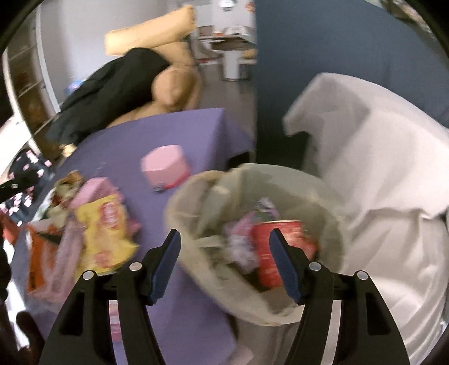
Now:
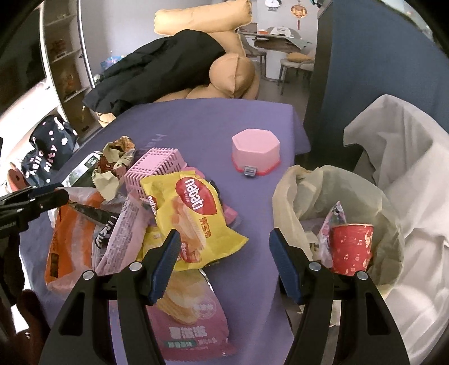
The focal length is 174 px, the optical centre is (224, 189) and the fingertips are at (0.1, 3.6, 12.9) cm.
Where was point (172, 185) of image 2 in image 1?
[95, 210]
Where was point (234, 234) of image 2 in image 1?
[130, 244]
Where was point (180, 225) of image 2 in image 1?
[100, 240]
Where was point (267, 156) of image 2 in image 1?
[170, 170]
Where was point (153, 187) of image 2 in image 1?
[83, 214]
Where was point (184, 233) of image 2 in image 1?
[102, 246]
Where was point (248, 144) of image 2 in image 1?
[153, 163]
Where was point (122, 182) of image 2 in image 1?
[68, 212]
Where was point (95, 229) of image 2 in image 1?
[56, 250]
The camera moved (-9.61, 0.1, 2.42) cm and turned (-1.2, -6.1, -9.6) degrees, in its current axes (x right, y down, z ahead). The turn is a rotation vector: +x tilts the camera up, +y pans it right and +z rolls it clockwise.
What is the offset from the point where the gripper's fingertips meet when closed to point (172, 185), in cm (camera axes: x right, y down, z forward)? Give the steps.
Match in image 1: (95, 210)
Lens distortion: too large to triangulate
Estimated depth ~ 17.6 cm
Right of the camera = (x - centre x) * depth / focal length = (172 - 224) * 17.6 / 174 = -5.3 cm
Down from the camera = (y - centre y) * depth / focal length = (185 - 189) * 17.6 / 174 = -0.4 cm
From the fingertips = (right, down, depth) - fingertips = (-5.3, -0.4, 17.6) - (0.1, 3.6, 12.9) = (-5.4, -4.0, 4.7) cm
Is that point where the fingertips would close? no
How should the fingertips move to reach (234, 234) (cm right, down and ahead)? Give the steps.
Match in image 1: (130, 244)
Lens distortion: too large to triangulate
Estimated depth ~ 13.7 cm
Right of the camera = (x - centre x) * depth / focal length = (234 - 224) * 13.7 / 174 = 0.8 cm
Down from the camera = (y - centre y) * depth / focal length = (234 - 189) * 13.7 / 174 = 3.5 cm
From the fingertips = (right, down, depth) - fingertips = (0.8, 3.5, 13.7) - (0.1, 3.6, 12.9) = (0.7, -0.1, 0.8) cm
Is that point where the fingertips would close? maybe
